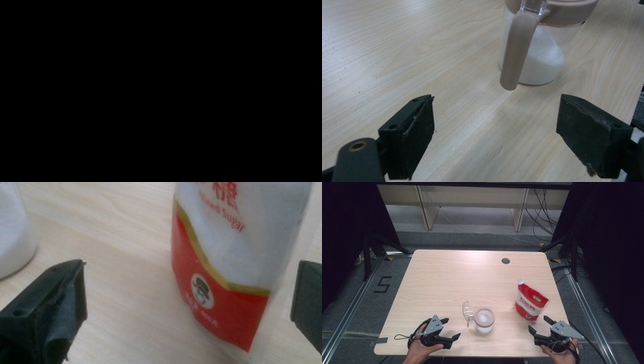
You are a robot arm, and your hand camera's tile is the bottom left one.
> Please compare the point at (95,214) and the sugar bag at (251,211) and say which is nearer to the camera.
The sugar bag at (251,211)
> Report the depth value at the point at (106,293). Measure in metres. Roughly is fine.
Around 0.22 m
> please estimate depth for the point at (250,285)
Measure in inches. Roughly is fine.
Around 5 in
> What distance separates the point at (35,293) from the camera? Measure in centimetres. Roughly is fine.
Around 7 cm
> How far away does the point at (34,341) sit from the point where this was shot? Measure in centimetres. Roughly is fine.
Around 6 cm
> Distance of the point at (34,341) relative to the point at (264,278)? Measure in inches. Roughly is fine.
Around 4 in
